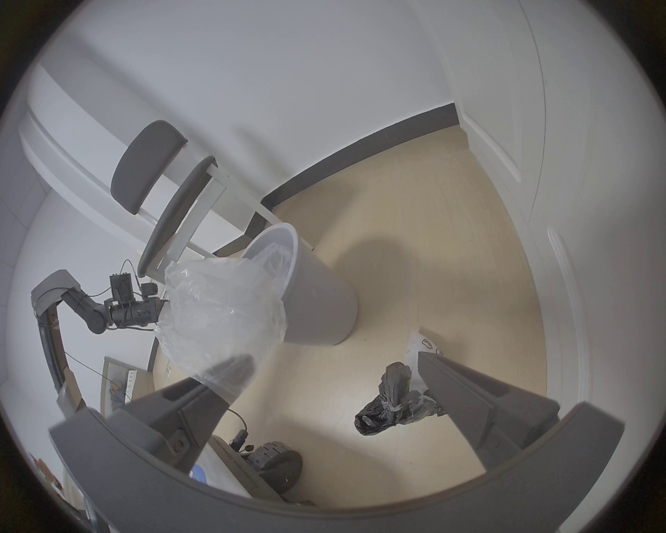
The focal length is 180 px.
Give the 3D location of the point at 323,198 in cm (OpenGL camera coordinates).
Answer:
(-4.0, 30.6, -77.5)

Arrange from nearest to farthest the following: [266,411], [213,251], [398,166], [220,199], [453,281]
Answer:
[453,281], [266,411], [398,166], [220,199], [213,251]

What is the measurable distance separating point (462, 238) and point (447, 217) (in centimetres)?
7.3

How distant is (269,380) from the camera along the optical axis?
1.551ft

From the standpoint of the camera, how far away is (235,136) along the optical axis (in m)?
0.69

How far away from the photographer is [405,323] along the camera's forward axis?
0.34 m

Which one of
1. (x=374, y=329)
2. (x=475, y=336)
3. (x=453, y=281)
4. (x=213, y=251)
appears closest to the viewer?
(x=475, y=336)

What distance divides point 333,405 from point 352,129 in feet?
3.06

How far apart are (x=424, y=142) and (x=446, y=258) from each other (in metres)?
0.53

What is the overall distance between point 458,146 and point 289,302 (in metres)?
0.71

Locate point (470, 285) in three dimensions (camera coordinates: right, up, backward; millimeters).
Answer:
(271, -36, -299)

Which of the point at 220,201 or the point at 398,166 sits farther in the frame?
the point at 220,201

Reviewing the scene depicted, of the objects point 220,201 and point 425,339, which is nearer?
point 425,339

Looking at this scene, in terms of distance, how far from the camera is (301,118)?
1.998 ft

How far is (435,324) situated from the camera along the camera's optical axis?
1.011ft

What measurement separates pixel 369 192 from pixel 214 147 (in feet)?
2.82

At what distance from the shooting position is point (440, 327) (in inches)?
11.84

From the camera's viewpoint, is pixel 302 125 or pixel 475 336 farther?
pixel 302 125

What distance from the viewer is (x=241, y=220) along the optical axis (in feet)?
3.02

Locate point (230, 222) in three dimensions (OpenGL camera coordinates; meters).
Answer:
(-0.549, 0.234, -0.863)

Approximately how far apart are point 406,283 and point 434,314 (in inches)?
3.65

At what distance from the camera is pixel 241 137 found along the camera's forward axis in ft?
2.28

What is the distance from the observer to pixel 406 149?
0.61m
